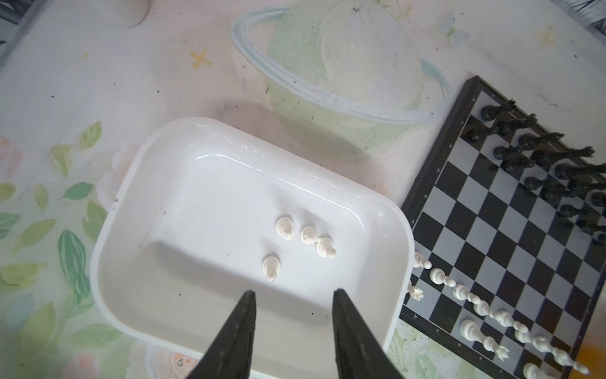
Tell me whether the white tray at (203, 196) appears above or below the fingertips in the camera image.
above
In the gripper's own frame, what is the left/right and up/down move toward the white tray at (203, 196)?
left: 9.6 cm, down: 2.7 cm
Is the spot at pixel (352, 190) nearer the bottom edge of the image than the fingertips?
nope
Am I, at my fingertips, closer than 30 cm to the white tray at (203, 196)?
yep
